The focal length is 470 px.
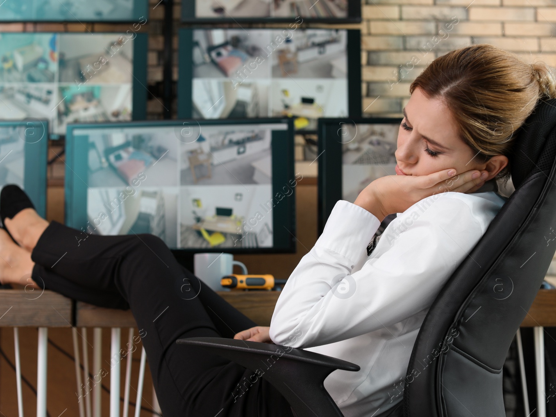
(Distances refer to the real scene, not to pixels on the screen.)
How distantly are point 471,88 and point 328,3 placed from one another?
1308 millimetres

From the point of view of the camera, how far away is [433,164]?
32.5 inches

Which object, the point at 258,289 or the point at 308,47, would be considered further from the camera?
the point at 308,47

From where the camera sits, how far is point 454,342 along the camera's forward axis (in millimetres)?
644

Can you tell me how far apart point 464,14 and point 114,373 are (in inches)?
75.0

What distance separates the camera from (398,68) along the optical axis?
1969 millimetres

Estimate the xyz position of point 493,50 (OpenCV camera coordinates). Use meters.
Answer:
(0.36, -0.26, 0.80)

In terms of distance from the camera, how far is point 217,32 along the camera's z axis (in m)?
1.89

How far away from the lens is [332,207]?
5.49 ft

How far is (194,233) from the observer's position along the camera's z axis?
1.64 metres

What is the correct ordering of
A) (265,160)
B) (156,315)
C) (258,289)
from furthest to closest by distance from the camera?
(265,160)
(258,289)
(156,315)

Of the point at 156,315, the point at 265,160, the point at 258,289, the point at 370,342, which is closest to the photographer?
the point at 370,342

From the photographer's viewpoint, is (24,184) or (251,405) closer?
(251,405)

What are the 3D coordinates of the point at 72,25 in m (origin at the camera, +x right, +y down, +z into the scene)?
(-0.85, -0.76, 1.93)

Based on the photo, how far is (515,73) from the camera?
771mm

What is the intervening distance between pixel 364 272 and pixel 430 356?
0.15 m

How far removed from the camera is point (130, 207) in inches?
65.3

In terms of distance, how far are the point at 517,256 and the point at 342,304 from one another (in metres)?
0.25

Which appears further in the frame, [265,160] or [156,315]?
[265,160]

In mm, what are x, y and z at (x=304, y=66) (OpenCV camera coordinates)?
(106, -567, 1881)

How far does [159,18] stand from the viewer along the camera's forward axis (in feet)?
6.42

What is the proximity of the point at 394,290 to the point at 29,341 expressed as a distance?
5.28 ft

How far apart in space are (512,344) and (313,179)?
981 mm
